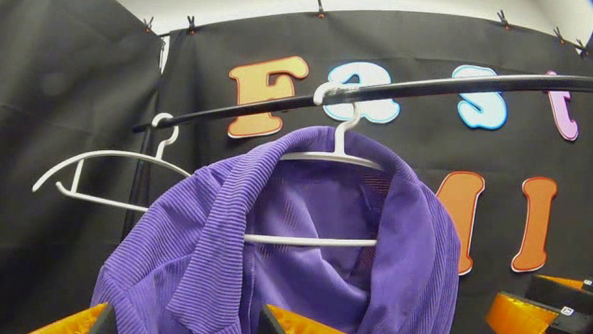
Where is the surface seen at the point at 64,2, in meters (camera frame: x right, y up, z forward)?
(-0.667, 0.621, 0.590)

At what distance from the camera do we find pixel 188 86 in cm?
104.2

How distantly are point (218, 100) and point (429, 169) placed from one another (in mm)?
728

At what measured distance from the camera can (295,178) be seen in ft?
0.988

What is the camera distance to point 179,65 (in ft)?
3.584

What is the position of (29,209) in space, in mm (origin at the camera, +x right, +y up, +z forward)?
(-621, -124, 490)

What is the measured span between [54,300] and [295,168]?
763 millimetres

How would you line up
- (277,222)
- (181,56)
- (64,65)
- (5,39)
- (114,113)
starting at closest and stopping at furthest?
1. (277,222)
2. (5,39)
3. (64,65)
4. (114,113)
5. (181,56)

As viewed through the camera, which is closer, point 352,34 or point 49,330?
point 49,330

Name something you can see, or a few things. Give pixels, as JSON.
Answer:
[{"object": "empty hanger", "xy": [101, 176]}]

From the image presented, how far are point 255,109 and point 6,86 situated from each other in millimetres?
628

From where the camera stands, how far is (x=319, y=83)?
36.13 inches

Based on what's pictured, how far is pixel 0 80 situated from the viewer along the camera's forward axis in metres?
0.407

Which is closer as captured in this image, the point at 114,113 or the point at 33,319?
the point at 33,319

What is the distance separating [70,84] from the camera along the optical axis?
0.642m

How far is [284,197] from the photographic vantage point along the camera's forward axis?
284mm

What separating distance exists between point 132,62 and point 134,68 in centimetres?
2.7

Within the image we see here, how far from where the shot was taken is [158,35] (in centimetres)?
112.2
